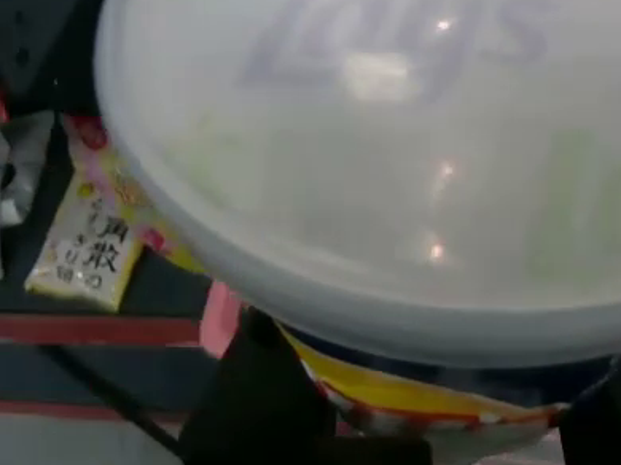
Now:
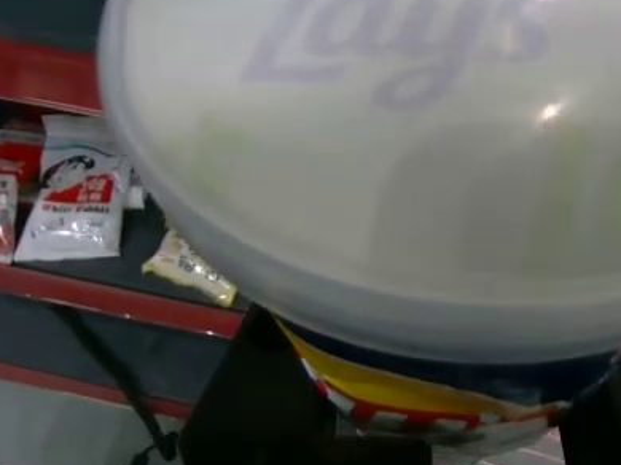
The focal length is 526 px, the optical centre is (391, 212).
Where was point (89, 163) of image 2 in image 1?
out of view
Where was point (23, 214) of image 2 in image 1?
out of view
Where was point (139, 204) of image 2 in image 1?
[15, 219]
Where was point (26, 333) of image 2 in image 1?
[2, 368]
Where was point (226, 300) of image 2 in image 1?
[114, 304]
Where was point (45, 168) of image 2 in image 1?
out of view
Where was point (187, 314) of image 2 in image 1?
[79, 327]
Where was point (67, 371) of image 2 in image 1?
[45, 399]
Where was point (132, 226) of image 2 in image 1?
[18, 244]
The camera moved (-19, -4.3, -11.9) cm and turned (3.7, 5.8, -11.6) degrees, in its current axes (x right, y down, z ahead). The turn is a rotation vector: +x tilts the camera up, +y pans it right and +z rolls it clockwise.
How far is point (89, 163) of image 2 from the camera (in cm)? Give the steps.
In image 1: out of view, so can't triangulate
Depth ≈ 74.1 cm
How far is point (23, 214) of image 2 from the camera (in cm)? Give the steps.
In image 1: out of view, so can't triangulate
Depth ≈ 72.9 cm
